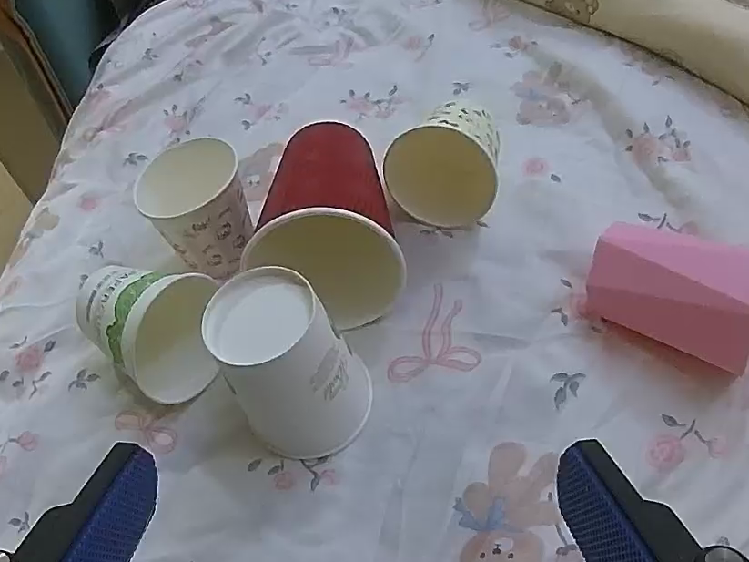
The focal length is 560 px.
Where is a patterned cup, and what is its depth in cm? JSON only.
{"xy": [441, 168], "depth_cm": 32.7}
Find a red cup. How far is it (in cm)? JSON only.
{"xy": [325, 222], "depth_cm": 27.3}
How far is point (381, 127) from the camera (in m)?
0.441
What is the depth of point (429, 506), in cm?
24.8
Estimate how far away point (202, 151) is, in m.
0.341
